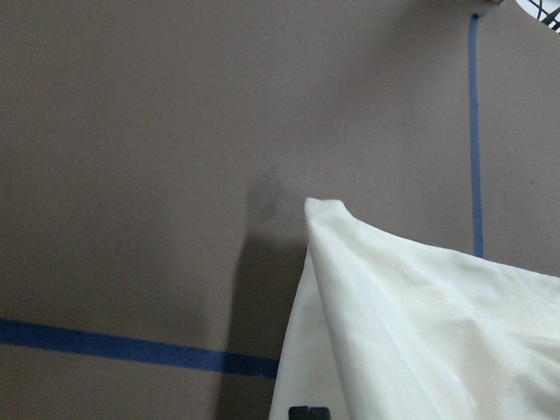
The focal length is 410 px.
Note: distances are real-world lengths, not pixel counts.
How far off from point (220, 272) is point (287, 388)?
71 mm

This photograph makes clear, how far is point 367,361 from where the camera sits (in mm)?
188

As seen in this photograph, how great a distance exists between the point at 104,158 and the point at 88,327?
0.087 m

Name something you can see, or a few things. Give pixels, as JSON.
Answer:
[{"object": "cloth there", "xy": [420, 332]}]

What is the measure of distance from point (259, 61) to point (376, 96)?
0.100 metres

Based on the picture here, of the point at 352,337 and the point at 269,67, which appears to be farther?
the point at 269,67

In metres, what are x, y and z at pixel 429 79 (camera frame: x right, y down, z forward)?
(0.130, -0.116, 0.355)

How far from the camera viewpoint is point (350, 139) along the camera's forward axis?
295 mm

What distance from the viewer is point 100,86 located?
0.743 feet

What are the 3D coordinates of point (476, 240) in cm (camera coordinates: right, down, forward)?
(15.6, 2.2, 32.3)

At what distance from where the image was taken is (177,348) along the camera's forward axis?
8.07 inches

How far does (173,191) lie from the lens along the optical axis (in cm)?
22.8

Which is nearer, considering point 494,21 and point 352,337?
point 352,337

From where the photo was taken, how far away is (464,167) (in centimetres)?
34.2

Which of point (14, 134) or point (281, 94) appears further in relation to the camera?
point (281, 94)

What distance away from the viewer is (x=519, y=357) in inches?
11.26

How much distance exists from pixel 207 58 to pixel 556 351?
0.325 metres

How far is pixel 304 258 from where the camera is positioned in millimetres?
249
